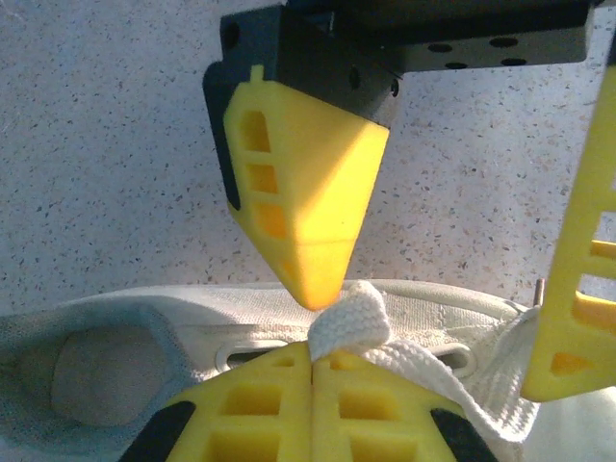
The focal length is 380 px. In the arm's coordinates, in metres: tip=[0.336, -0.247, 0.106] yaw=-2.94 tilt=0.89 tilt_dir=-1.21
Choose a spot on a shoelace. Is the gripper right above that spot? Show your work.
Shoelace: pixel (353, 326)
Going straight down, the gripper lands at: (353, 378)
Gap right in the image ≈ 0.012 m
Gap up in the image ≈ 0.008 m
Image right, in the arm's axes = (cos(yaw), sin(yaw)) = (cos(-2.94), sin(-2.94)) = (-0.980, -0.200)
Image up, in the arm's axes = (-sin(yaw), cos(yaw)) = (0.200, -0.980)
Move = gap right · image right + gap up · image up = 0.012 · (-0.980, -0.200) + 0.008 · (0.200, -0.980) = (-0.010, -0.010) m
Target = tip + move = (0.336, -0.247) + (-0.010, -0.010) = (0.326, -0.257) m
Length of the move = √((-0.010)² + (-0.010)²) = 0.014 m
Lined up (within 0.02 m)? 0.014 < 0.02, so yes
